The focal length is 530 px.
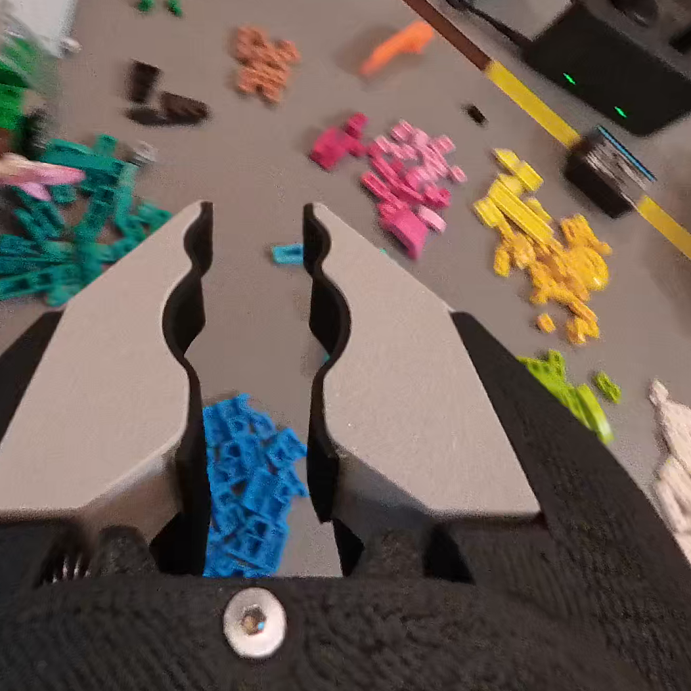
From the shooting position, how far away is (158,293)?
0.095 meters

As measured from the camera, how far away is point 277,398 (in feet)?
0.808

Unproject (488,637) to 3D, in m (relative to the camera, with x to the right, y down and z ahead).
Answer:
(0.012, 0.026, 0.057)

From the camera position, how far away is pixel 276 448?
0.767 ft

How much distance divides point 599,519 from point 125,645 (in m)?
0.054

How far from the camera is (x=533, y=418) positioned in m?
0.083

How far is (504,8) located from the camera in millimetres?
424

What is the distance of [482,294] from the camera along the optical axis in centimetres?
32.5

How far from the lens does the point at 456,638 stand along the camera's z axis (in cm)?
5.7

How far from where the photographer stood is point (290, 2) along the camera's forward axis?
31.4 cm

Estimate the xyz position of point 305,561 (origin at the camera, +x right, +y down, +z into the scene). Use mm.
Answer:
(-20, 85, 236)

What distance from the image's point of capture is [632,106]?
428 millimetres

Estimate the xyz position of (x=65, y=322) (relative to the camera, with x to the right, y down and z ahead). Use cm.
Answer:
(-4.9, -0.4, 8.6)
